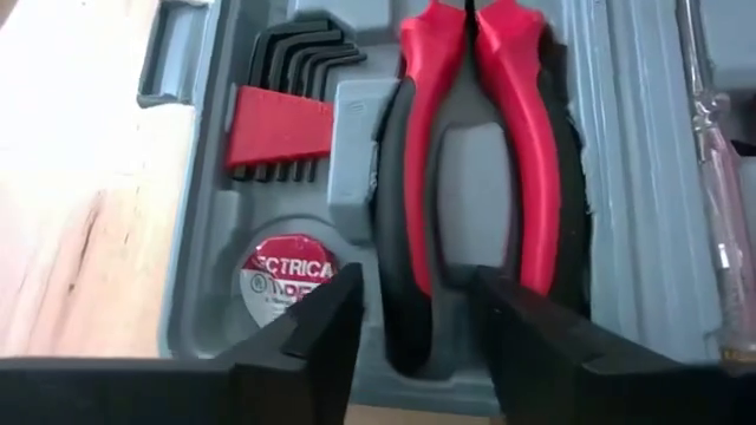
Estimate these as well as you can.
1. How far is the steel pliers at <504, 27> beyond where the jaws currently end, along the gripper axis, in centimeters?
2.2
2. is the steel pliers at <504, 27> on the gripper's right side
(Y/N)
Y
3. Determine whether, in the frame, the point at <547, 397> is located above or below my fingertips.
below
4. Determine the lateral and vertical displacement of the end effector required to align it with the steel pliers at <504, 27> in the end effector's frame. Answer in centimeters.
2.4 to the right, then 6.9 up
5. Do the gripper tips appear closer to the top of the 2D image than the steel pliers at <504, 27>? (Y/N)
N
